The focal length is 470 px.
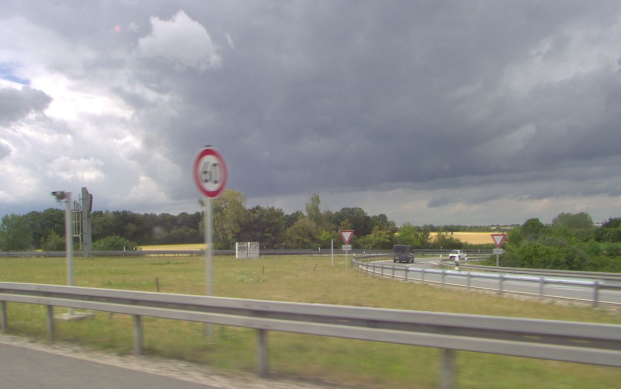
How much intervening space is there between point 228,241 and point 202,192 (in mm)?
65415

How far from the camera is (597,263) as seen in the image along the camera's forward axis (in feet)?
266

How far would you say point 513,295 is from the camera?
1821cm

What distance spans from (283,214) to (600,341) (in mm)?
68064

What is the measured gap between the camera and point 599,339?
9513 mm

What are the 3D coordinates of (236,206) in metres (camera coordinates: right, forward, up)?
(-11.24, 71.24, -1.74)

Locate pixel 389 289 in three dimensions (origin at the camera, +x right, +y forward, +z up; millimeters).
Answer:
(3455, 20869, -4012)

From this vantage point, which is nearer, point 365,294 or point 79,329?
point 79,329

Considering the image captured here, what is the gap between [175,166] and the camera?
6733mm

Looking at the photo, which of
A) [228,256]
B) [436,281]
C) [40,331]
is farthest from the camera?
[228,256]

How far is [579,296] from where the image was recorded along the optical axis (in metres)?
18.8

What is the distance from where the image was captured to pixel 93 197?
181 ft

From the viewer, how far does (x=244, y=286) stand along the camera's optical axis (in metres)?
19.8

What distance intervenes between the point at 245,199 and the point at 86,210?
28.0 metres

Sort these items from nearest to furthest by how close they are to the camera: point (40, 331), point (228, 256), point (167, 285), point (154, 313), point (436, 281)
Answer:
point (154, 313), point (40, 331), point (167, 285), point (436, 281), point (228, 256)

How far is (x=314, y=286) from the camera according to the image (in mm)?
21404

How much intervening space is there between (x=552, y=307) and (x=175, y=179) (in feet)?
43.0

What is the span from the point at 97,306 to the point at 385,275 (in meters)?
26.6

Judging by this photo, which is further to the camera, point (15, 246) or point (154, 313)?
point (15, 246)

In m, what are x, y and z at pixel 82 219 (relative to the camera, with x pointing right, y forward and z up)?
(-24.98, 49.87, -2.57)

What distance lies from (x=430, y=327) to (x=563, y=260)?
225 feet

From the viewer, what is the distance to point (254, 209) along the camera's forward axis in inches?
3046
